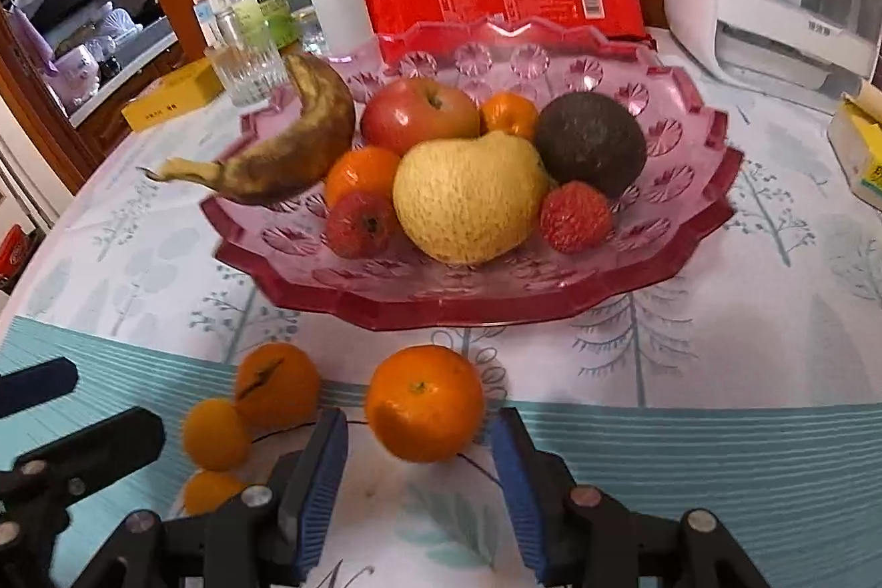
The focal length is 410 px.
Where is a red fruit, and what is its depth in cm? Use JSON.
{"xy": [575, 211], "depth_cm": 15.6}
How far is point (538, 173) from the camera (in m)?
0.166
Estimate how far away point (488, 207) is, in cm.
15.9
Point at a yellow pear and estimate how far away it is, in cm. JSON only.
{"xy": [468, 199], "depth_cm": 15.8}
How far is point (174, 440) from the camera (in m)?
0.186
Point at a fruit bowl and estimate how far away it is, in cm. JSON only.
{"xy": [371, 299], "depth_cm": 12.4}
